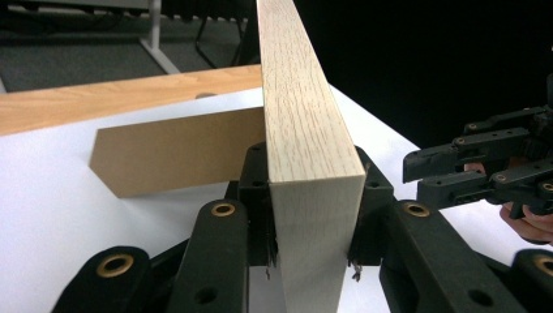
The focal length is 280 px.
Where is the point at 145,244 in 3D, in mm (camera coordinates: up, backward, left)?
(-70, -226, 105)

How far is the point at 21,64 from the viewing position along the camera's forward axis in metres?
1.24

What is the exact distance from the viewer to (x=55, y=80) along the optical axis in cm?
124.1

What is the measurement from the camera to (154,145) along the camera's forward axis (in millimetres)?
249

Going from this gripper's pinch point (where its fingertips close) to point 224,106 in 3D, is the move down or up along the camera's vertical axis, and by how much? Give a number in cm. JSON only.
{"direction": "up", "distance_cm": 7.4}

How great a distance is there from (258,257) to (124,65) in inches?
66.31

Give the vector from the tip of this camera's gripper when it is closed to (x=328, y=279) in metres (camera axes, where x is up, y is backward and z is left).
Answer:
(-0.037, 0.022, -0.006)

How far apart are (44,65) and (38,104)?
129.9cm

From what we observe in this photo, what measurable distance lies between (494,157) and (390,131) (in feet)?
1.02

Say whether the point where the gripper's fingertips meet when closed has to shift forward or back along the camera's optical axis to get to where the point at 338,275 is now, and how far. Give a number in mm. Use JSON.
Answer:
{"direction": "back", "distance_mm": 23}

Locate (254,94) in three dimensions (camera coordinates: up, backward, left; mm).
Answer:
(100, -456, 35)

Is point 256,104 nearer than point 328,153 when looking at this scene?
No

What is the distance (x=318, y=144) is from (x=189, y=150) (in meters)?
0.20

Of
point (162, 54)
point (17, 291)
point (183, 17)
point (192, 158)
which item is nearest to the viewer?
point (17, 291)

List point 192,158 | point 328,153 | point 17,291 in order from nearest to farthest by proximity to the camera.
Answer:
point 328,153 → point 17,291 → point 192,158

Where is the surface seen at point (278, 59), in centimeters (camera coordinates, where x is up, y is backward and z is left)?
(3.9, -11.3, -0.1)

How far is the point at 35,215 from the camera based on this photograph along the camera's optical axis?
21.7 centimetres

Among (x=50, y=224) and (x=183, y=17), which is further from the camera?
(x=183, y=17)

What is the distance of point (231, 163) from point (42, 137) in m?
0.19

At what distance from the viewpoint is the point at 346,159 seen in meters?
0.07

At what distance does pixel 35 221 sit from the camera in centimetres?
21.3

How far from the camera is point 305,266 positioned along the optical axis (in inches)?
3.30

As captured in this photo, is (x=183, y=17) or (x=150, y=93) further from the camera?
(x=183, y=17)

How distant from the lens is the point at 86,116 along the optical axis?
33.0 cm

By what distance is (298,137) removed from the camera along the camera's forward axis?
7.3cm

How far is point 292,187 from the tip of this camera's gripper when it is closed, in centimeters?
4.9

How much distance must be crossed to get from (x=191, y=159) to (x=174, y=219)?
55 millimetres
